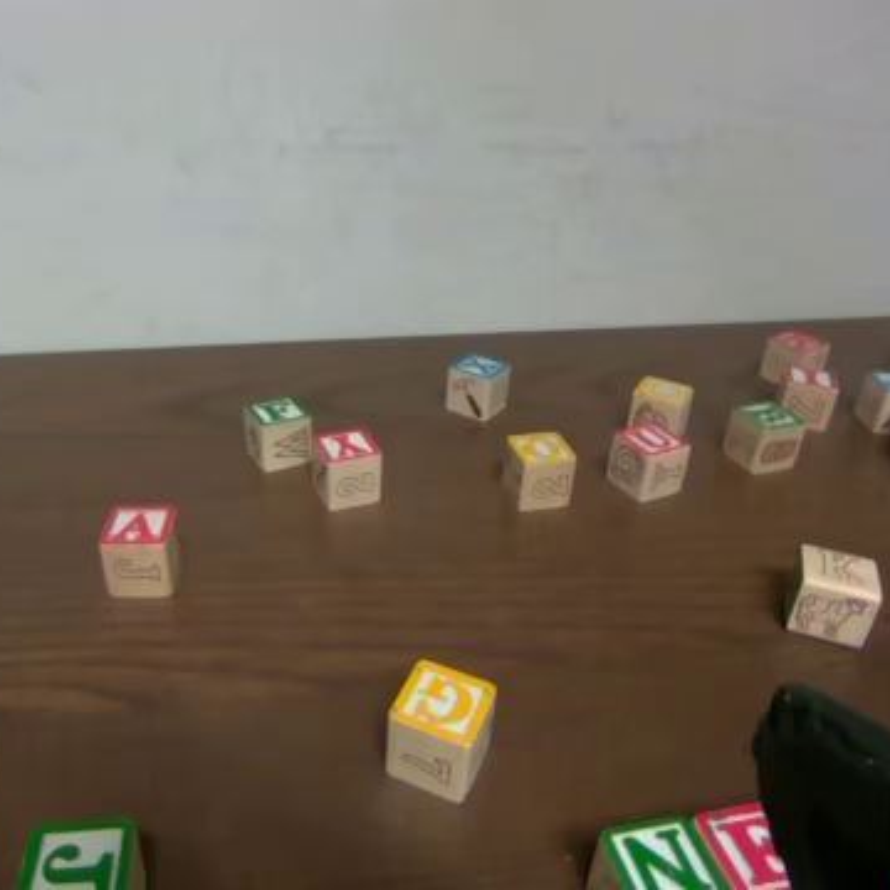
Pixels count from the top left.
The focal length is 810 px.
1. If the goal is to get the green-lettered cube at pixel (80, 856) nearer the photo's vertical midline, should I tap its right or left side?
left
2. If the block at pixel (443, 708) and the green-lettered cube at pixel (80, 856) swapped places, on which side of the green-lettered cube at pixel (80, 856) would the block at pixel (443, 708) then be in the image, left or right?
left
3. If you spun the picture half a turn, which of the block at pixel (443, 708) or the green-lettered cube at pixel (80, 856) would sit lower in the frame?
the block
